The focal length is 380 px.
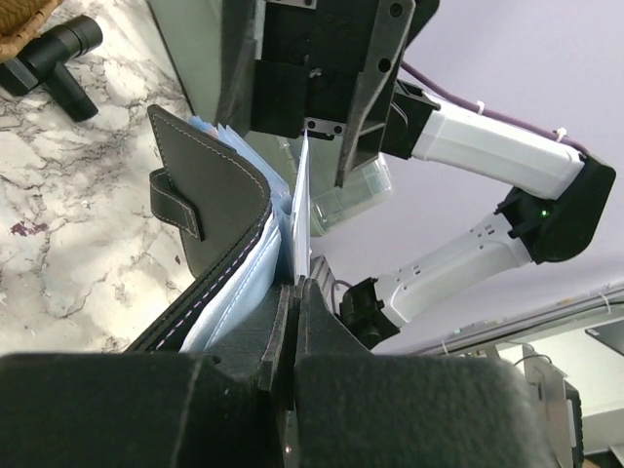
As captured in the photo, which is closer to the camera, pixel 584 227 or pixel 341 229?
pixel 584 227

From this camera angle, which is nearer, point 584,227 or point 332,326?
point 332,326

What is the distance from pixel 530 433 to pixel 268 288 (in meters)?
0.10

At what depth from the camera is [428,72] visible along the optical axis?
0.72 metres

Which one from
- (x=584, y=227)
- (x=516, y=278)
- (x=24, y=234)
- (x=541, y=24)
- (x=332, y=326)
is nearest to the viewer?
(x=332, y=326)

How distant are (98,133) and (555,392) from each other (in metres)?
0.89

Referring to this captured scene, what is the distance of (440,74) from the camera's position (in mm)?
715

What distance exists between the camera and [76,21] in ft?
1.06

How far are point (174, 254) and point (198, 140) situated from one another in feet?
0.85

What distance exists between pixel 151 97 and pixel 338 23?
29.3 cm

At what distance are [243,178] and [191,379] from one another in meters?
0.11

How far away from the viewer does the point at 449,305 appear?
2.796 feet

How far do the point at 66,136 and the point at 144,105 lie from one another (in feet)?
0.47

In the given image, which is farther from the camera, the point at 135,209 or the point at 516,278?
the point at 516,278

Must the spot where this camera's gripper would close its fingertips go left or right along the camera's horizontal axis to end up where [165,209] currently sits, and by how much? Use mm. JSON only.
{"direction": "left", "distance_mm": 62}

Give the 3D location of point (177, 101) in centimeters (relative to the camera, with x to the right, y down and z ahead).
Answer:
(-18.3, -18.2, 50.6)

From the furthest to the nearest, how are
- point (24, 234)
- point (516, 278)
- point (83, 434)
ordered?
point (516, 278) > point (24, 234) > point (83, 434)

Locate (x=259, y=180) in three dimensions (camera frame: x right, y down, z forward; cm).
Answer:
(-1.9, -2.0, 13.2)

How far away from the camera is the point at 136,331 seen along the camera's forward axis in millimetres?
297

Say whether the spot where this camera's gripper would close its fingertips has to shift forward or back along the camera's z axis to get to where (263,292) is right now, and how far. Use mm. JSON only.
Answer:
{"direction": "back", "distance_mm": 35}

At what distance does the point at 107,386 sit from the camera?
0.03 metres

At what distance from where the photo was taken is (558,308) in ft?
2.64

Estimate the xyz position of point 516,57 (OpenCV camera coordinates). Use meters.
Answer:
(0.364, -0.329, 0.684)

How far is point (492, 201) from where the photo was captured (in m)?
0.78

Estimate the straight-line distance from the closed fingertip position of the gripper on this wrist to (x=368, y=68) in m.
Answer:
0.15

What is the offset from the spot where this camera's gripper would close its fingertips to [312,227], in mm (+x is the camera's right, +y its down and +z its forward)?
(3, -33, 348)

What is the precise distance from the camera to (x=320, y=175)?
49.4cm
